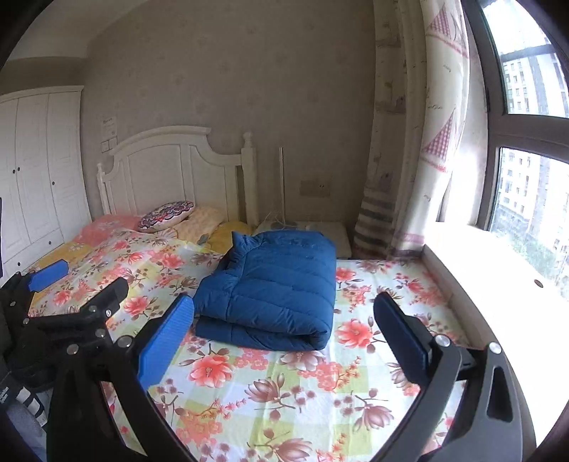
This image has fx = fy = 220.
closest to cam between the spot at pixel (x=104, y=220) and the spot at pixel (x=279, y=237)?
the spot at pixel (x=279, y=237)
how far apart the spot at pixel (x=104, y=220) and the spot at pixel (x=116, y=274)
1.354 m
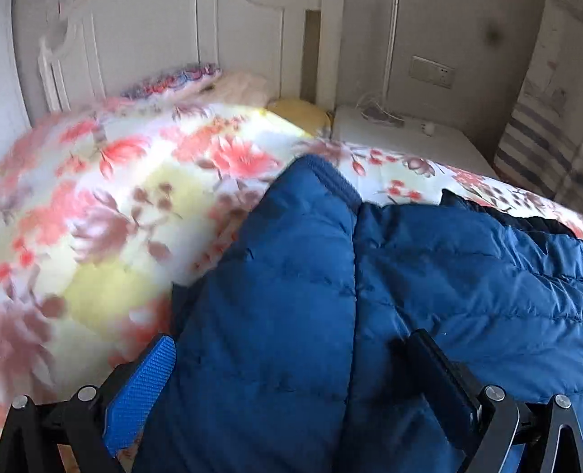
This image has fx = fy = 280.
closest to cam between the spot at pixel (x=414, y=468) and the spot at pixel (x=336, y=97)?
the spot at pixel (x=414, y=468)
how far apart the spot at pixel (x=204, y=423) and the spot at pixel (x=295, y=321)
0.052 m
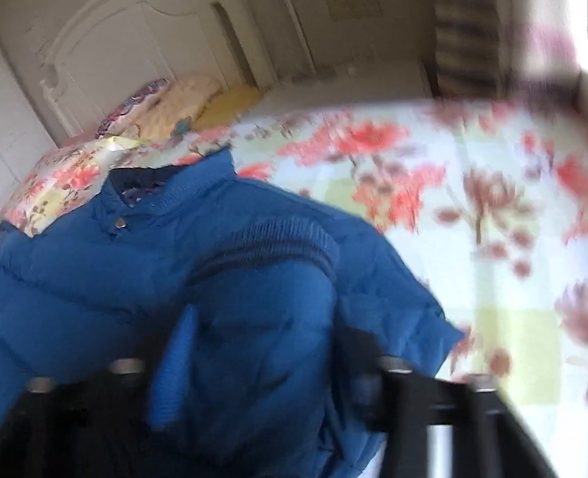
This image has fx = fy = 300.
closest to cam between the spot at pixel (x=459, y=117) and the spot at pixel (x=371, y=382)?
the spot at pixel (x=371, y=382)
how far apart the spot at pixel (x=416, y=10) and the spot at pixel (x=382, y=177)
0.856 m
